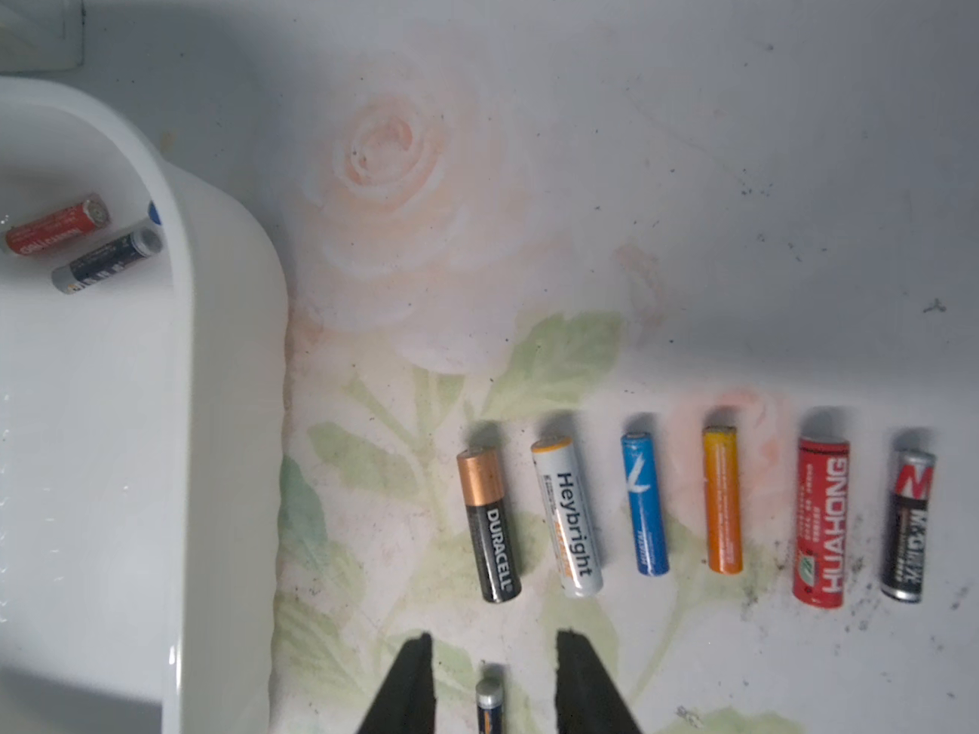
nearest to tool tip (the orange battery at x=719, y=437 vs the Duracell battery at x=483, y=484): the Duracell battery
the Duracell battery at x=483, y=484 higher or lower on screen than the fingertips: higher
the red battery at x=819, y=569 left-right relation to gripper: right
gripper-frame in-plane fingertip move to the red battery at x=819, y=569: 10 centimeters right and 3 centimeters down
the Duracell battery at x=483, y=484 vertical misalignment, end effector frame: 2 centimeters down
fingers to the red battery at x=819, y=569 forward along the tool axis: 5 centimeters
